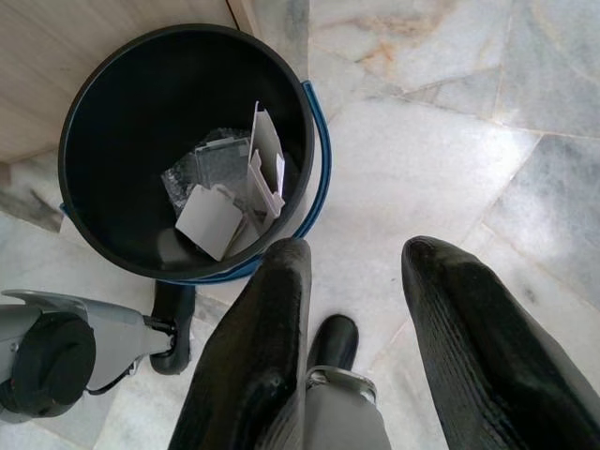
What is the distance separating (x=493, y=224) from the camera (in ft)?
2.110

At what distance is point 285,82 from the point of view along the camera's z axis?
439 millimetres

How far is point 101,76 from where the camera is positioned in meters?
0.453

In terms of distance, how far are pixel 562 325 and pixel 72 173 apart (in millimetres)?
753

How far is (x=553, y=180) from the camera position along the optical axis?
642 millimetres

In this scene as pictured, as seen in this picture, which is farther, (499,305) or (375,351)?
(375,351)

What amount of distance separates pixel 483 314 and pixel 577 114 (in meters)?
0.764

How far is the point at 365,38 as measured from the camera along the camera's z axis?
0.693m

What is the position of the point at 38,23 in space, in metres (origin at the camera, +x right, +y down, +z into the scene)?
(-0.285, -0.216, 0.418)

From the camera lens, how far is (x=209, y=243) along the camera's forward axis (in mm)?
606

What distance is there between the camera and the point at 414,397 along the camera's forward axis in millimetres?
620

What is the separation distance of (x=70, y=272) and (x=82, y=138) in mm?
344

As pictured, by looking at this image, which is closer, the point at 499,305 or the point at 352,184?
the point at 499,305

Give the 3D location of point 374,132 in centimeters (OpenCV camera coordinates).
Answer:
(13.3, -15.6, 67.5)

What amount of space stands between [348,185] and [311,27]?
0.303 metres

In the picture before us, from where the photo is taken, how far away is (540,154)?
0.649 metres

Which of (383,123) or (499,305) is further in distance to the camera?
(383,123)
